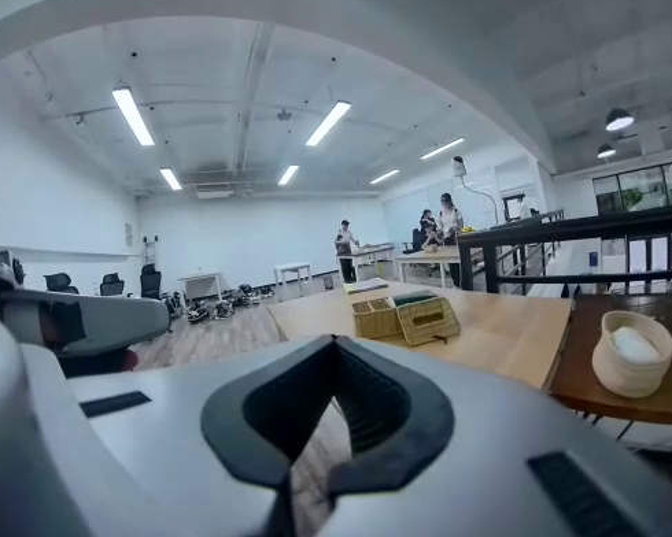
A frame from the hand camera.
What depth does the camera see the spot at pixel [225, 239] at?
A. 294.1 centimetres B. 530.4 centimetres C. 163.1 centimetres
B. 530.4 centimetres
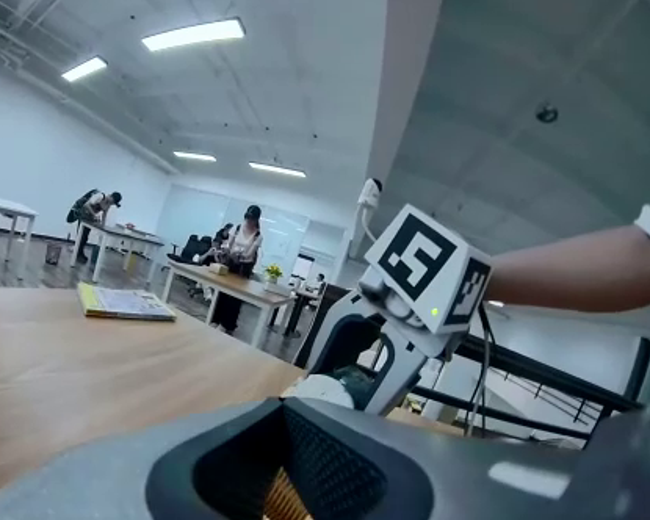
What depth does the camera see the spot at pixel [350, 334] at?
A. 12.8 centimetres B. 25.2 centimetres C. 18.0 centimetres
B. 25.2 centimetres
